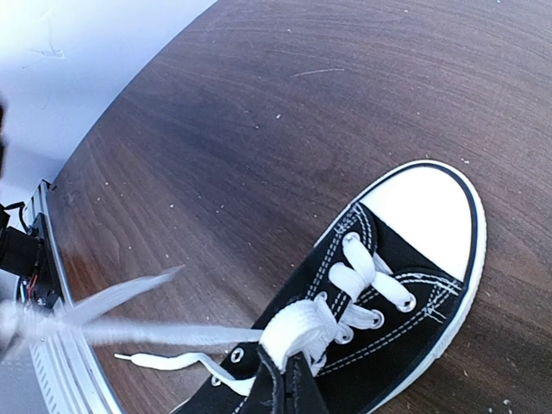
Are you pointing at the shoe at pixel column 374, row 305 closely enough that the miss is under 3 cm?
nope
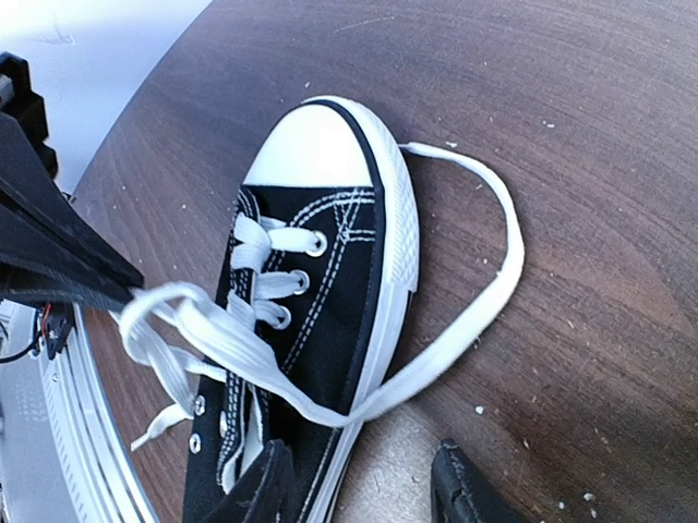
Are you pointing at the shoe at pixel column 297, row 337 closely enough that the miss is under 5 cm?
yep
